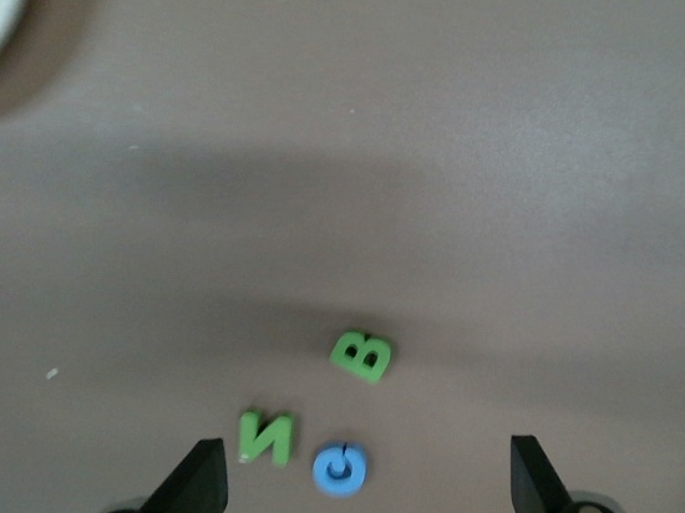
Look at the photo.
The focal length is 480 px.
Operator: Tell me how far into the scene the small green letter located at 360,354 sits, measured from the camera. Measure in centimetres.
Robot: Looks like 27.3 centimetres.
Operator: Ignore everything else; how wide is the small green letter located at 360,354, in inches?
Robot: Best guess: 1.2 inches.
